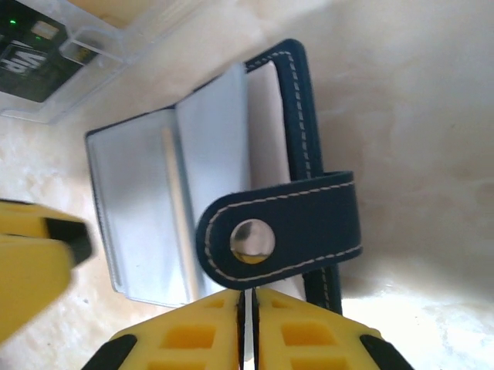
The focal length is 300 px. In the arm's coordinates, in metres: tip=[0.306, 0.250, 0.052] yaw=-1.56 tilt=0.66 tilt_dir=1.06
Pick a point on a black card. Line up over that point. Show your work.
Black card: at (31, 65)
Where the gripper would land: (302, 261)
Gap right in the image ≈ -0.161 m
Gap up in the image ≈ 0.095 m
Image right, in the arm's axes = (cos(yaw), sin(yaw)) = (cos(-1.56), sin(-1.56)) = (0.011, -1.000)
Image up, in the arm's axes = (-sin(yaw), cos(yaw)) = (1.000, 0.011)
Move = gap right × image right + gap up × image up = -0.161 × (0.011, -1.000) + 0.095 × (1.000, 0.011) = (0.093, 0.162) m
Goal = tip + move = (0.306, 0.250) + (0.093, 0.162) = (0.399, 0.412) m
Length of the move = √(0.093² + 0.162²) = 0.187 m
Already lined up (within 0.02 m)? 0.187 ≥ 0.02, so no
